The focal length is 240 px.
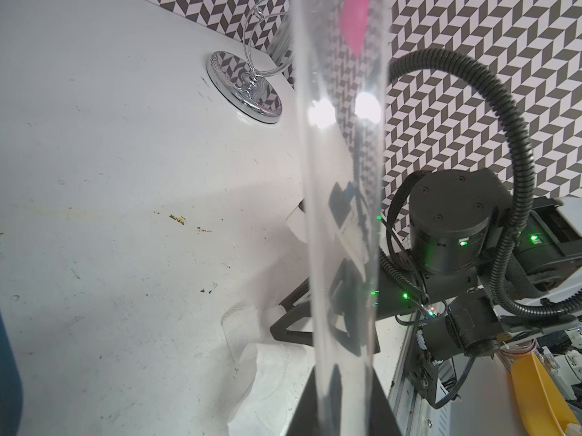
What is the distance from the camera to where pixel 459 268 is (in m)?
0.177

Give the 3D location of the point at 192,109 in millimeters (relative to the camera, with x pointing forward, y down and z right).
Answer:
(398, -148, -139)

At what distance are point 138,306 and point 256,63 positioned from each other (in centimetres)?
61.2

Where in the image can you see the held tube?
[339,226]

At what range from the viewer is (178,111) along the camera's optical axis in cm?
37.9

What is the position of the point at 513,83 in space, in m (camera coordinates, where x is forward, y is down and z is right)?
(0.460, -0.268, 0.467)

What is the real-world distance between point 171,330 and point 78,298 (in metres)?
0.066

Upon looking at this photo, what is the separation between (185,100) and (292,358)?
1.205 feet

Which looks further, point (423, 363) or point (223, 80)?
point (223, 80)

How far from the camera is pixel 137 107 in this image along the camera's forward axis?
1.108 ft

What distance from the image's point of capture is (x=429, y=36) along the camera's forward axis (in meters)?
0.532

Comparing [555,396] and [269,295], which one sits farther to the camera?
[555,396]

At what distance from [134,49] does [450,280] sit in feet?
1.600

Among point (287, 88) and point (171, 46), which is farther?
point (287, 88)

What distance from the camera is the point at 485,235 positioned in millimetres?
156

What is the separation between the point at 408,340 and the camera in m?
0.393

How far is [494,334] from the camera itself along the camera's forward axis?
31.5cm

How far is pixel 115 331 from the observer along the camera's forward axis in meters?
0.201
